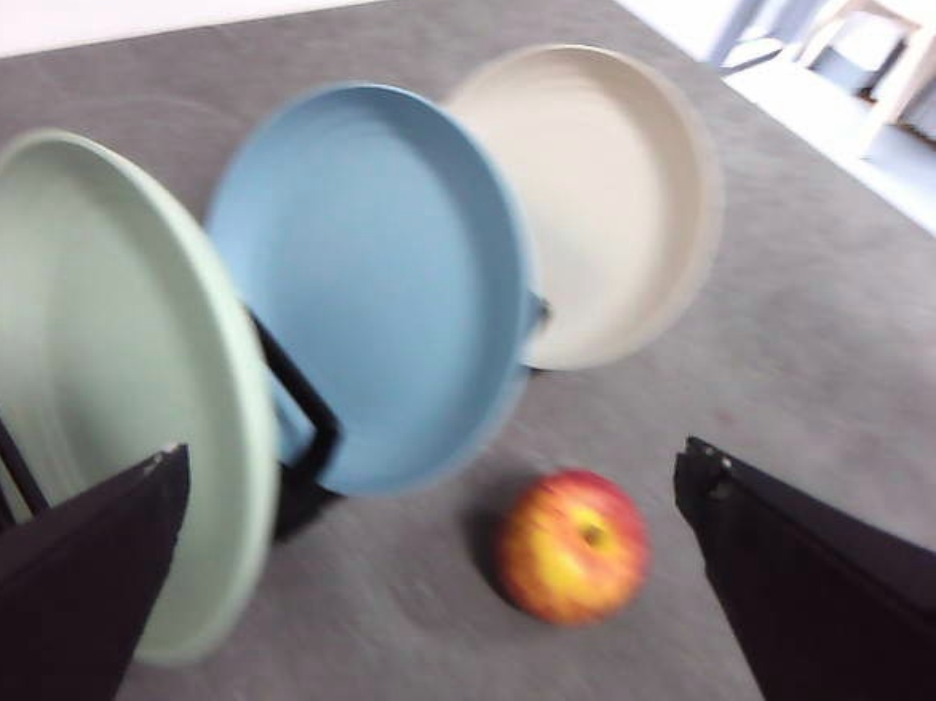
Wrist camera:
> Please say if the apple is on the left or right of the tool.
Right, judging by the image.
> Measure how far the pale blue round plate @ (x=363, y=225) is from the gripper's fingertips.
Around 260 millimetres, I'd say.
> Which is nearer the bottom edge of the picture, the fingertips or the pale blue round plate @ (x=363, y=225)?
The fingertips are closer to the bottom edge than the pale blue round plate @ (x=363, y=225).
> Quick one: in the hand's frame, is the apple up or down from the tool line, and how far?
A correction of 151 millimetres down.
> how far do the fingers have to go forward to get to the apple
Roughly 172 millimetres.
